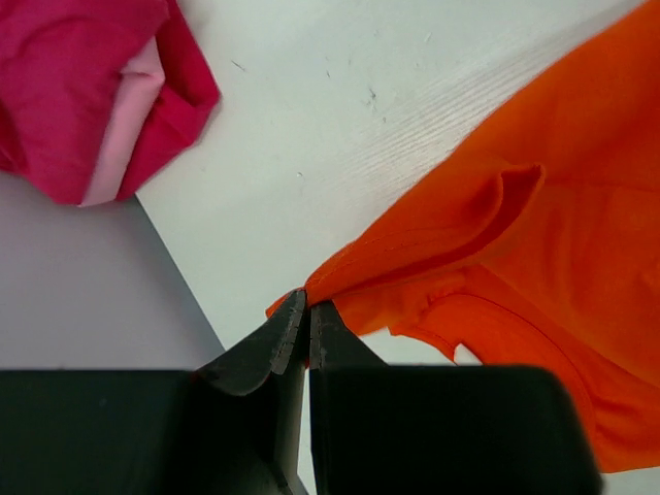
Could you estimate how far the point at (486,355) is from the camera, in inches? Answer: approx. 13.2 inches
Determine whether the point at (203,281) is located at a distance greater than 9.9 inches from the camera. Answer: yes
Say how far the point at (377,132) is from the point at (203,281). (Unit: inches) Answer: approx. 10.0 inches
